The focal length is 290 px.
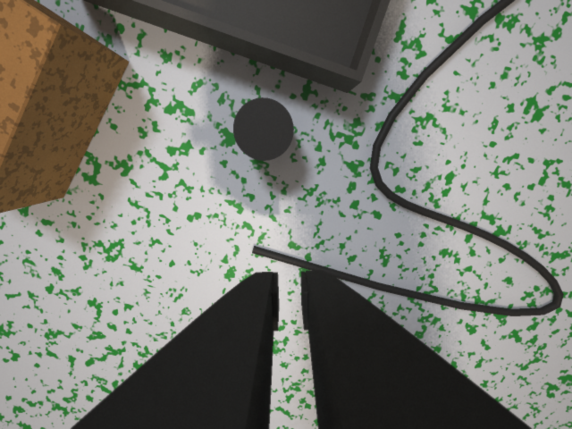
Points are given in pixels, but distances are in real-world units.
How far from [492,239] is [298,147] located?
13.9 cm

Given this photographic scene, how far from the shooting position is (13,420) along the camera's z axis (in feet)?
0.742

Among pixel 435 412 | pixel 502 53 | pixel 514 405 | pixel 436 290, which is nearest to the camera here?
pixel 435 412

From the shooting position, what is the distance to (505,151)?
7.20 inches

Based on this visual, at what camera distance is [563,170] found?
186 mm

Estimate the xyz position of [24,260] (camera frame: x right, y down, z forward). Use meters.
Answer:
(-0.175, 0.031, 0.196)

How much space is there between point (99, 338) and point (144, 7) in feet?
0.692

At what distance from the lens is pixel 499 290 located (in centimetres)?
20.5

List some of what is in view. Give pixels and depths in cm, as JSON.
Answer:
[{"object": "box", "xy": [47, 100], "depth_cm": 13.1}, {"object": "cylinder", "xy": [263, 129], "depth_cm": 14.2}]

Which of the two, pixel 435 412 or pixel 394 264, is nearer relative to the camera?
pixel 435 412

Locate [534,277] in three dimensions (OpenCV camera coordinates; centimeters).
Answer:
(17.2, 4.4, 20.3)

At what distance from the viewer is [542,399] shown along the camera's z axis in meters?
0.227

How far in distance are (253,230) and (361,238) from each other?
72mm

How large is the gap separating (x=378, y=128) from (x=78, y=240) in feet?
0.677

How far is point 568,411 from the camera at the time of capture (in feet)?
0.755

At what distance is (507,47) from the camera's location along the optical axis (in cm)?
16.9

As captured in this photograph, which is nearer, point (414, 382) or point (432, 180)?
point (414, 382)

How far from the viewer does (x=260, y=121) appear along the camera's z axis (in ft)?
0.464
